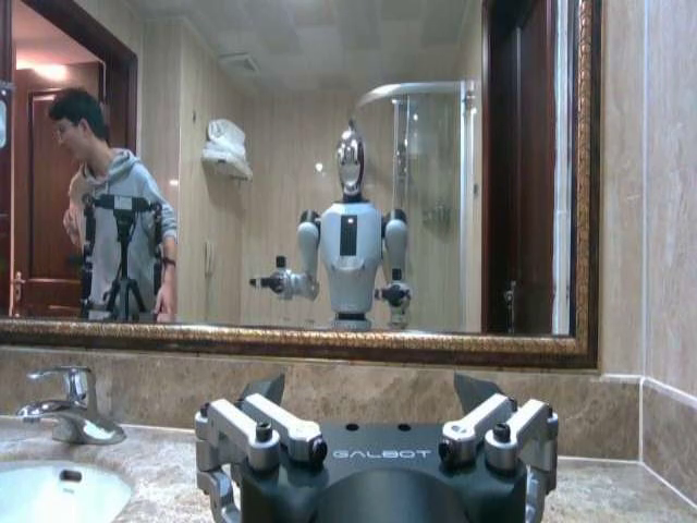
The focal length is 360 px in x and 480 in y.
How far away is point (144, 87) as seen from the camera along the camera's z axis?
1.504 metres

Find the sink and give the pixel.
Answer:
(54,491)

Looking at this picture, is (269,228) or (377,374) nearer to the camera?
(377,374)

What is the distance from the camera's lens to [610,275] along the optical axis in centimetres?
66.8

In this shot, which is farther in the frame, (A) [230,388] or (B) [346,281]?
(B) [346,281]

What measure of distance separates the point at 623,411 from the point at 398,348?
424 millimetres

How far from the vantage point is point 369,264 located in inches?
61.66

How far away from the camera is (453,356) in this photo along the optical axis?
0.693 metres

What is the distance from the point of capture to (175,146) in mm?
1496

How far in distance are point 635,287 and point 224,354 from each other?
809 millimetres

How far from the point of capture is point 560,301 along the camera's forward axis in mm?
656

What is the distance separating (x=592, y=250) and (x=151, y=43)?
1.698 metres

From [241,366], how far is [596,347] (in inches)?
27.51

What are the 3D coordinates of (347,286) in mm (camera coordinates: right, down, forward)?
(-14, 58, 1584)

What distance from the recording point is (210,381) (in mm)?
750

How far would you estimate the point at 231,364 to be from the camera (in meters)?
0.744

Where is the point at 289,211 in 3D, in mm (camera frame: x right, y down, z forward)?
(-292, -200, 1677)
